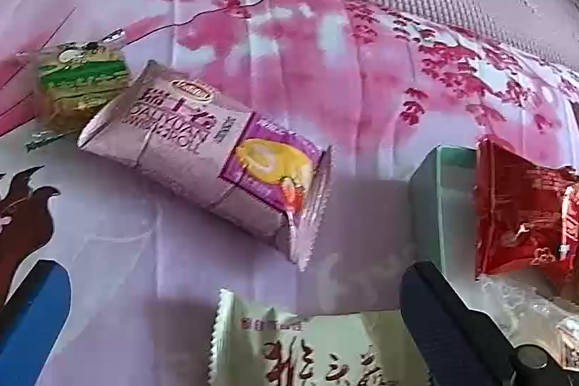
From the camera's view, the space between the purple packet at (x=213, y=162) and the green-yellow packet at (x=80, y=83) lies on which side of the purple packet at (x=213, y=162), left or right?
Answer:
left
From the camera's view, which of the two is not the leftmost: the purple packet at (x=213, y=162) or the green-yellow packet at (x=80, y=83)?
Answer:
the purple packet
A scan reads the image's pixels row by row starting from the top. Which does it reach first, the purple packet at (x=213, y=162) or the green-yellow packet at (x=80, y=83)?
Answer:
the green-yellow packet
